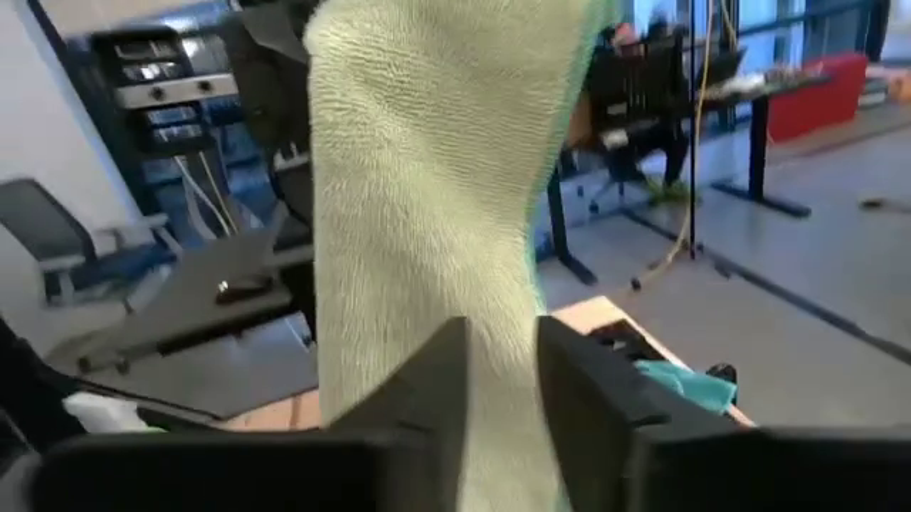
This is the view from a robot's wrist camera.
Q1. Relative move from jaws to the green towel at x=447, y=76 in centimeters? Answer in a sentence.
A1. Your fingertips get to the green towel at x=447, y=76 if you move the hand 1.6cm left, 5.8cm up and 4.8cm forward.

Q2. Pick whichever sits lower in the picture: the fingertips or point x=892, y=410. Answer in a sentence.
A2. Point x=892, y=410 is lower in the picture.

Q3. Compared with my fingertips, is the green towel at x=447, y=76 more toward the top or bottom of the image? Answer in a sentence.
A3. The green towel at x=447, y=76 is closer to the top edge than the fingertips.

